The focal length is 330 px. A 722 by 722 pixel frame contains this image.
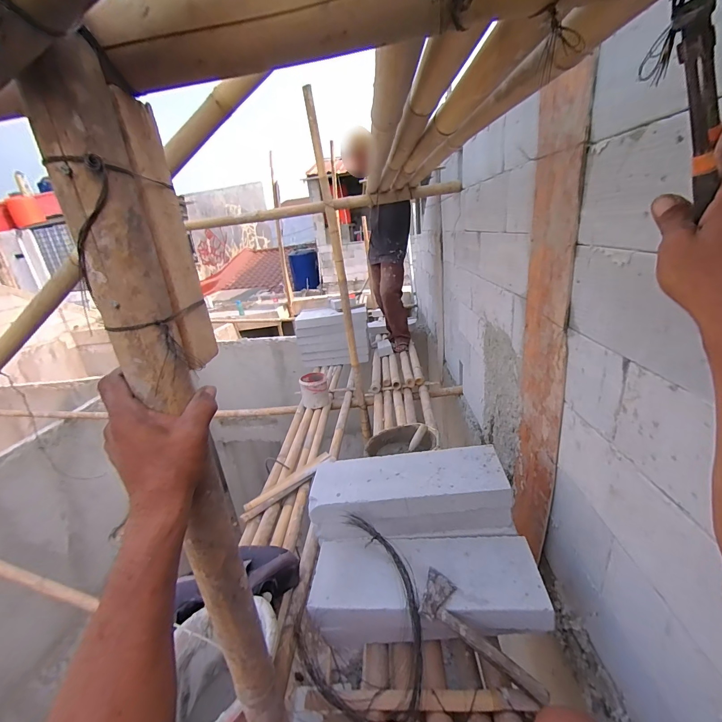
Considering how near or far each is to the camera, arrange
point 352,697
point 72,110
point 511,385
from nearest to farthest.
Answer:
point 72,110 < point 352,697 < point 511,385

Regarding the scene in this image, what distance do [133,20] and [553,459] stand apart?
118.5 cm

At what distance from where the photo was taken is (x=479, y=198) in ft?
4.875

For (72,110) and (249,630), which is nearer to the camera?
(72,110)

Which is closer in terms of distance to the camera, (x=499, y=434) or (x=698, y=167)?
(x=698, y=167)

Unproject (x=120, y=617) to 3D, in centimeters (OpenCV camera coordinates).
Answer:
(-19.2, 20.4, 26.4)

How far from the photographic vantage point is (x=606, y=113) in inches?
26.26

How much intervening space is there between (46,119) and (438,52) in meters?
0.450

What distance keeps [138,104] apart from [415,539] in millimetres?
1095

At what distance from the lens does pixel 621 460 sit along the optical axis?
2.288 feet

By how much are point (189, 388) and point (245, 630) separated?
357mm

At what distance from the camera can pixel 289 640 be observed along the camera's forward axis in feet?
2.972

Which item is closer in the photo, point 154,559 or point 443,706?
point 154,559

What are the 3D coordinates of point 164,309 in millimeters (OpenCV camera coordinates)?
(-188, -49, 317)

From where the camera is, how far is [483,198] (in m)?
1.434

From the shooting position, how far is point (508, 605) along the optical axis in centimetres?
80.2

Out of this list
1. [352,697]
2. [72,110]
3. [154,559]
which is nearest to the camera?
[72,110]

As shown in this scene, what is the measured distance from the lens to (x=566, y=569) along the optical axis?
38.77 inches

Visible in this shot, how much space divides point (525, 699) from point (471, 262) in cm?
159.0

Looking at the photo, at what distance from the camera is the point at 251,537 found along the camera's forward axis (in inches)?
52.45

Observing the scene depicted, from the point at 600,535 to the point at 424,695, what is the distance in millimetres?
556

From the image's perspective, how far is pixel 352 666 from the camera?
0.853m

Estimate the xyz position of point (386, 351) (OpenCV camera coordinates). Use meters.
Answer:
(0.213, -0.081, 2.797)
